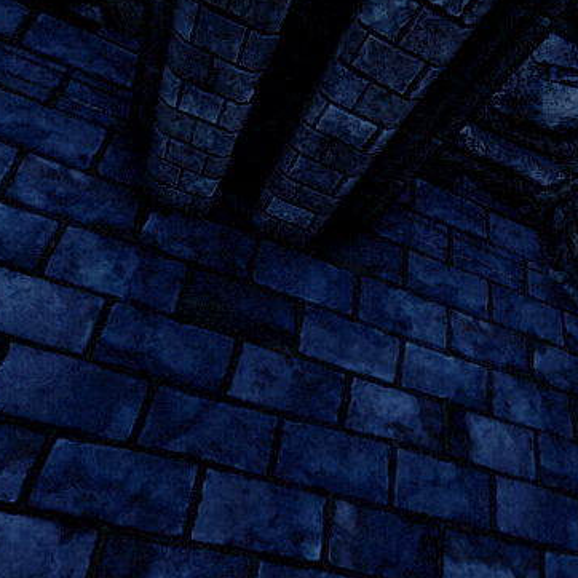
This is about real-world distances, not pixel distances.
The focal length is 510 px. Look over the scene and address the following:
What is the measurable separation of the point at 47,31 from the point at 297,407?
1.51 meters

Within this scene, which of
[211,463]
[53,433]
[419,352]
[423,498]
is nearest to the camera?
[53,433]

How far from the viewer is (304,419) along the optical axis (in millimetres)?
1503

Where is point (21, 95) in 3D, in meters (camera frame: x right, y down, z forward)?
(-0.83, -0.60, 1.64)

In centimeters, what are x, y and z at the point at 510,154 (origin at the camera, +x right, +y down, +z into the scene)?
(88, -53, 200)

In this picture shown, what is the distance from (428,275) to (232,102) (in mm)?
1034

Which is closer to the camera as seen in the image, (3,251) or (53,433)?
(53,433)

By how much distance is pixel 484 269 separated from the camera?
2.04 metres

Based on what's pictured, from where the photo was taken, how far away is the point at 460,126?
4.62 feet

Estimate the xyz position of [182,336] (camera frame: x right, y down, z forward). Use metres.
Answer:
(-0.30, 0.14, 1.49)

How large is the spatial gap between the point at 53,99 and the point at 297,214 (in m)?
0.86

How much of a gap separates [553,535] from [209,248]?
57.5 inches

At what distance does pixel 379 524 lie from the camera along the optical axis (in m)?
1.45

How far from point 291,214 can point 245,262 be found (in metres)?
0.22

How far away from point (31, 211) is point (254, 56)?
0.81 m

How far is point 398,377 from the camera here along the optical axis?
1679 mm

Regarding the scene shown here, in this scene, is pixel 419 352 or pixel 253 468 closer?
pixel 253 468

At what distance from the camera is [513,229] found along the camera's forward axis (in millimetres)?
2209

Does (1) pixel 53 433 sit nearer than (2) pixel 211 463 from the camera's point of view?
Yes

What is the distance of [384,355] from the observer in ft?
5.56

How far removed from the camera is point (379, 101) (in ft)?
3.88

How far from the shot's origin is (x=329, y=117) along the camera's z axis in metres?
1.25

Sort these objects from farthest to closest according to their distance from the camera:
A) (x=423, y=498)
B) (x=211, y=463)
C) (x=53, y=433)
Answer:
1. (x=423, y=498)
2. (x=211, y=463)
3. (x=53, y=433)
